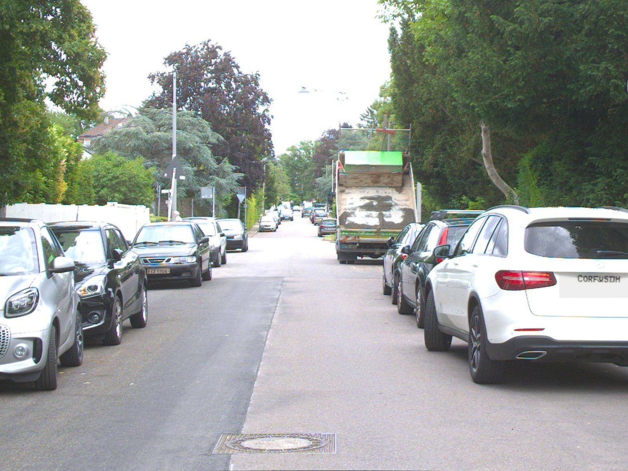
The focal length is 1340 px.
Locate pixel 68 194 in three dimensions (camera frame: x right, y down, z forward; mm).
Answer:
(-6198, -1038, 33996)

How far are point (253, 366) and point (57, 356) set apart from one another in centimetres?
247

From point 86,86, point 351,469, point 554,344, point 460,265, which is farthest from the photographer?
point 86,86

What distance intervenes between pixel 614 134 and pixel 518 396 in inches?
627

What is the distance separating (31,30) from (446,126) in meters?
27.2

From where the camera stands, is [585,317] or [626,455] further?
[585,317]

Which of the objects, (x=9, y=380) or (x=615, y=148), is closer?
(x=9, y=380)

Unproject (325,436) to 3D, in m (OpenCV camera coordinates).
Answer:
(0.08, 1.37, 9.21)

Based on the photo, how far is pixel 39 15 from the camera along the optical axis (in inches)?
746

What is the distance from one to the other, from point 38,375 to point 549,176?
19.8m

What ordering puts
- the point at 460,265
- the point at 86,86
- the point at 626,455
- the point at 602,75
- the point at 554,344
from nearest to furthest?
the point at 626,455 → the point at 554,344 → the point at 460,265 → the point at 86,86 → the point at 602,75

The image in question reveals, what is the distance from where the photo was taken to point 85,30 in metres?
19.3

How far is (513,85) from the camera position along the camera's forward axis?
2583 cm

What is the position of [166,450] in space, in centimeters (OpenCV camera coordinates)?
(-95, 138, 872)

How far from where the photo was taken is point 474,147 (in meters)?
41.4

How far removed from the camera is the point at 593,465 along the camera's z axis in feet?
27.7

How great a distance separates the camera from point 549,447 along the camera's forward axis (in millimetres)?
9032

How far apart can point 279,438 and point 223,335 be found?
8.07 metres

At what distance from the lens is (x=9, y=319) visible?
11.6 metres

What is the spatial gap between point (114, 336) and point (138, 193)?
3959 cm

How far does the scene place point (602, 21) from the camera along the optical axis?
81.1ft

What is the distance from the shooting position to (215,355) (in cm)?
1492
